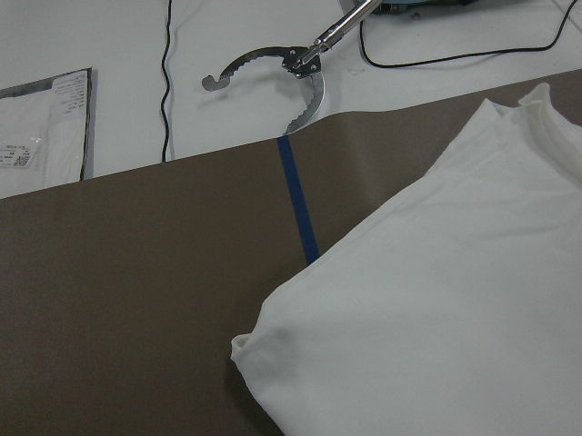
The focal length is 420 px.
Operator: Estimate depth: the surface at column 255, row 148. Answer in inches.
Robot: about 14.1 in
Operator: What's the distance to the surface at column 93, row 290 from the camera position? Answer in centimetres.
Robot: about 30.6 cm
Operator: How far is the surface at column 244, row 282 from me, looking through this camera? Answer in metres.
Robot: about 0.296 m
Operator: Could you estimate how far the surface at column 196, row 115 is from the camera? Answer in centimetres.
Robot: about 53.4 cm
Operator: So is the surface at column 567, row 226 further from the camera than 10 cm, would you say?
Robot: yep
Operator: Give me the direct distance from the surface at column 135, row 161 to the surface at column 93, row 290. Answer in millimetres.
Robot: about 236 mm
